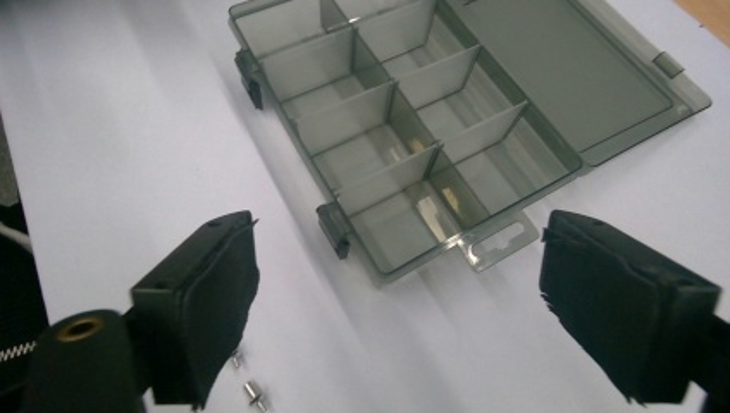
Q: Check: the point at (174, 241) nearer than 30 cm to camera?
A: yes
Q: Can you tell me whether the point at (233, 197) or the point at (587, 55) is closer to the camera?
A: point at (233, 197)
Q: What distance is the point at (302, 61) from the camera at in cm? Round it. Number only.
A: 23
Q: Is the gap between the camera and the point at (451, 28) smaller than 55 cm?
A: yes
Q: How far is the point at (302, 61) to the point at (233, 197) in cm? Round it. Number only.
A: 10
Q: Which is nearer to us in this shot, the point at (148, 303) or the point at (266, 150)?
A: point at (148, 303)
